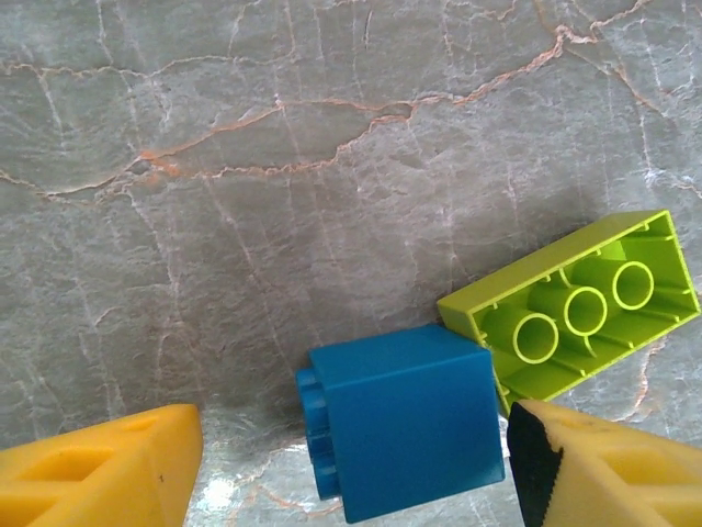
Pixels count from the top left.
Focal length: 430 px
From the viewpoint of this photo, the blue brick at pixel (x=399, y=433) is 3.7 inches away.
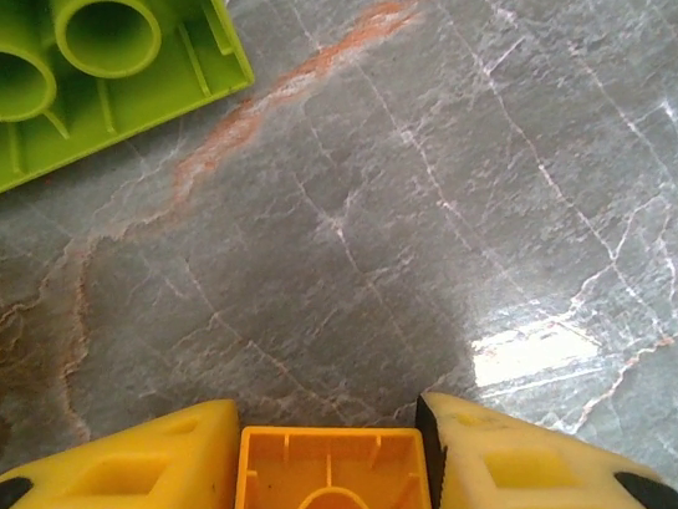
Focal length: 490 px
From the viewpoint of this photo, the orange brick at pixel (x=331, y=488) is 3.2 inches away.
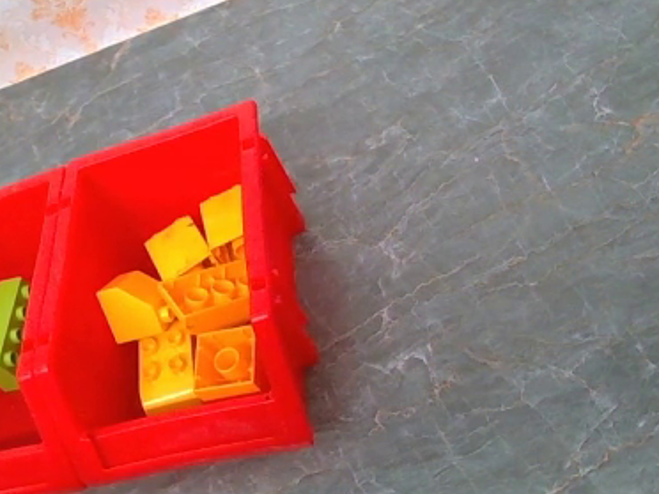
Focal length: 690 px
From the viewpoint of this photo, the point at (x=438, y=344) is 13.8 inches away.
